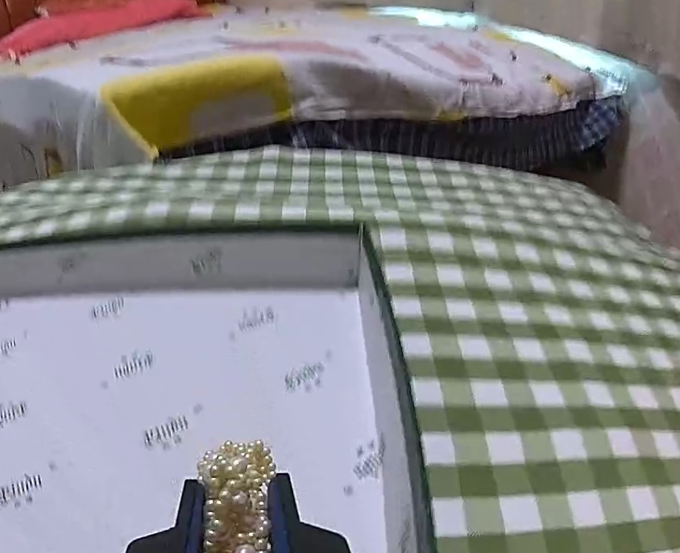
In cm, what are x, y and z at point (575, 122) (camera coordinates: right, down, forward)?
(60.6, -40.8, 111.1)

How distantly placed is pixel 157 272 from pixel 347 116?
457mm

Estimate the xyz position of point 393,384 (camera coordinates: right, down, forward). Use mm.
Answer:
(18, 35, 161)

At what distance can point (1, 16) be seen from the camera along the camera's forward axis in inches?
66.71

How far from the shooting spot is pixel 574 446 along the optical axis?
0.175 metres

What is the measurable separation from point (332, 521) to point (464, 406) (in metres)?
0.075

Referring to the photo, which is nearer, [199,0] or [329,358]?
[329,358]

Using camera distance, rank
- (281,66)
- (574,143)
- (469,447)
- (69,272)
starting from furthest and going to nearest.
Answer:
(574,143)
(281,66)
(69,272)
(469,447)

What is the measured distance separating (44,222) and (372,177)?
267 mm

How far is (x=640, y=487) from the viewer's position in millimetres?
159

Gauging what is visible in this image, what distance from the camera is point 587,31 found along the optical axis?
119.3 cm

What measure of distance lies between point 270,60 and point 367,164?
206mm

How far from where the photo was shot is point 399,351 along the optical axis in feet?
0.529

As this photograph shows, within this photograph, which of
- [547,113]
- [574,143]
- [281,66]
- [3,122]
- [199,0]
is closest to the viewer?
[281,66]

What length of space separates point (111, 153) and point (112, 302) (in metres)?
0.283

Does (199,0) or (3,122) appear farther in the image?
(199,0)

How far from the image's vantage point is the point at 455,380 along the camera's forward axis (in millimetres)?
201

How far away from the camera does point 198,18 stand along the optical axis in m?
1.937

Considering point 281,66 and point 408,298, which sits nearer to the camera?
point 408,298

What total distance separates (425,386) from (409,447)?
66 millimetres

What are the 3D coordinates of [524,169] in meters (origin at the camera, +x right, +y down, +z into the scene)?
(0.414, -0.248, 1.036)

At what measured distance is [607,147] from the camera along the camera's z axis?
1376 millimetres

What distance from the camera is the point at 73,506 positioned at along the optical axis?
5.28 inches
